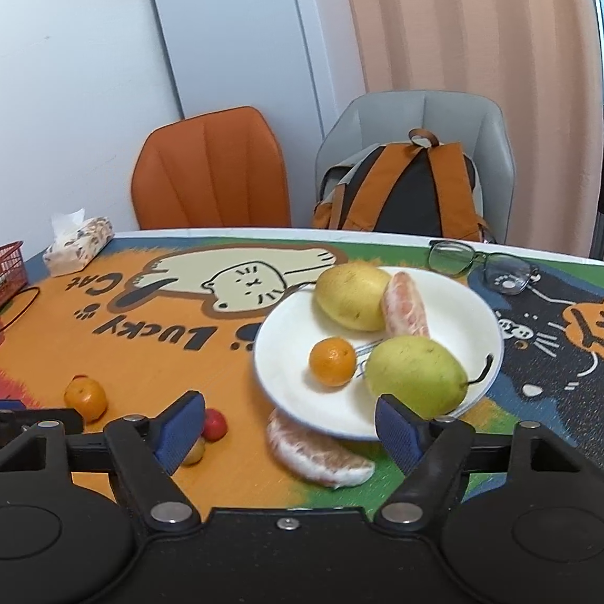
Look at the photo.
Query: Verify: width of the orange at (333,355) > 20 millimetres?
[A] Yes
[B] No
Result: A
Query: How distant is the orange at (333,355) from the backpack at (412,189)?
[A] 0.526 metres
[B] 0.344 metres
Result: A
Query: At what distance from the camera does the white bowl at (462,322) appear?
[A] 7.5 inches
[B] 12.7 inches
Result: B
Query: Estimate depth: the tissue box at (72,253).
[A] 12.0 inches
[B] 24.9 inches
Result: B
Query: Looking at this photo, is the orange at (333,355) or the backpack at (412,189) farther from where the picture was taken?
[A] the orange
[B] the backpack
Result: B
